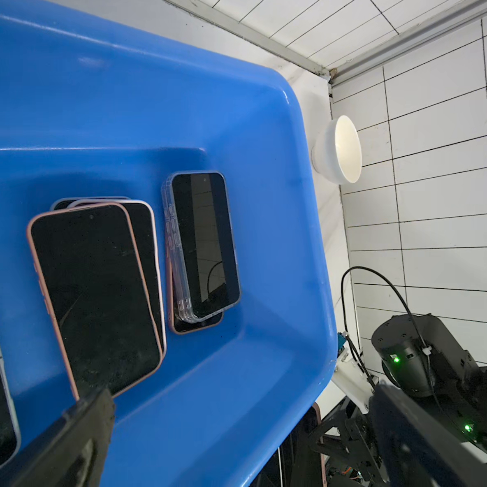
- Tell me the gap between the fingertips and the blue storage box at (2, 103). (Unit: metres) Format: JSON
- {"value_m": 0.20}
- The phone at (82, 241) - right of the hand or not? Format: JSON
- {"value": false}
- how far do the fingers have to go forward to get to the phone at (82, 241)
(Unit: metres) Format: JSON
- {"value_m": 0.13}
